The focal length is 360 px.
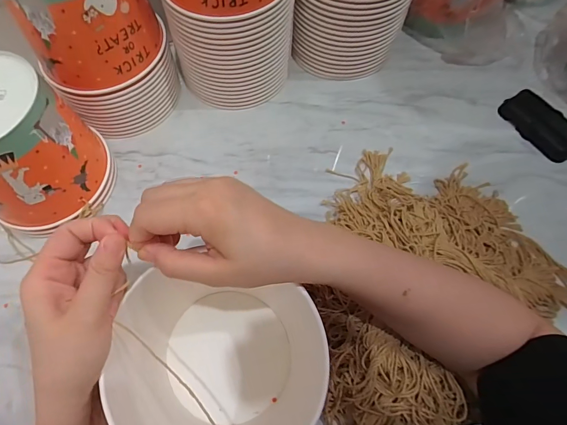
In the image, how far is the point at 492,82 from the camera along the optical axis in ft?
1.855

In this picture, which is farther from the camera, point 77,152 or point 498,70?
point 498,70

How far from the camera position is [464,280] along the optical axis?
31.3 centimetres

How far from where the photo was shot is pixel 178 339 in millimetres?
376

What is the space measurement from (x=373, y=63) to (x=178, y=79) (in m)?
0.292

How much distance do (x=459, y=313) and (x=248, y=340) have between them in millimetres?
201

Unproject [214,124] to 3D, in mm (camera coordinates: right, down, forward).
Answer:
(-99, -125, 504)

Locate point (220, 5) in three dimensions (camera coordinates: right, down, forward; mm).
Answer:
(-68, -222, 383)

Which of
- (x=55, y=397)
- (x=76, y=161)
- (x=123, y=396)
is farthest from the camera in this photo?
(x=76, y=161)

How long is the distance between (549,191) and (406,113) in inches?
7.94

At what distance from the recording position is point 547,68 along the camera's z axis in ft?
1.865

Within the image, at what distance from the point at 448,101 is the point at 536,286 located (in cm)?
26.5

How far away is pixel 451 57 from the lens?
0.589 m

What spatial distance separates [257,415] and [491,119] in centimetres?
48.2

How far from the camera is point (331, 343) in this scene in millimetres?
378

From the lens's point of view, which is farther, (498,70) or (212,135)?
(498,70)

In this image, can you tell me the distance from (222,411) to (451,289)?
0.797 feet

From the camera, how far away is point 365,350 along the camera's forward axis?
1.162 feet

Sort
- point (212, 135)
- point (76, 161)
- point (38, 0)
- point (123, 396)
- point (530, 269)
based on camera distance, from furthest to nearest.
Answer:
1. point (212, 135)
2. point (530, 269)
3. point (76, 161)
4. point (38, 0)
5. point (123, 396)

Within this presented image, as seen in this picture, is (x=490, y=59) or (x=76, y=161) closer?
(x=76, y=161)

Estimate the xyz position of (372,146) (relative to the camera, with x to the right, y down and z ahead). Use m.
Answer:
(0.119, -0.090, 0.505)

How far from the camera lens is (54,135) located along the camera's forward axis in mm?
351

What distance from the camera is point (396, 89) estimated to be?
0.541 m
